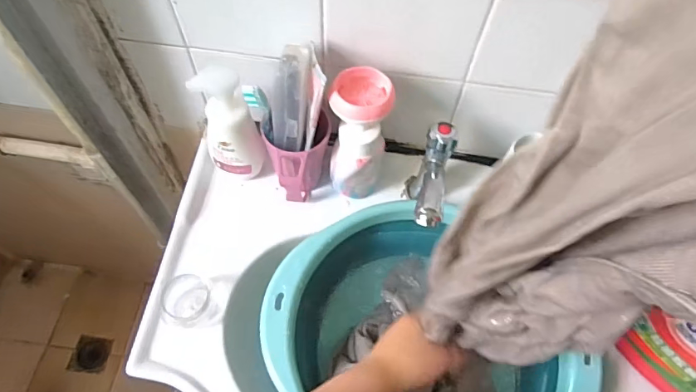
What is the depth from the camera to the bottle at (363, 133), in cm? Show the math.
Edge pixels: (367, 66), (342, 195)
Actual size across the line of sight ≈ 14.8 cm
Apparent size = √((367 − 342)² + (195 − 66)²) = 131 px
Focal length ≈ 470 px
Depth = focal length × actual size ÷ apparent size = 470 × 14.8 ÷ 131 = 53.1 cm
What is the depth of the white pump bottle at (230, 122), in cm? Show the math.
Edge pixels: (206, 66), (248, 179)
Actual size across the line of sight ≈ 13.4 cm
Apparent size = √((248 − 206)² + (179 − 66)²) = 121 px
Depth = focal length × actual size ÷ apparent size = 470 × 13.4 ÷ 121 = 52.0 cm
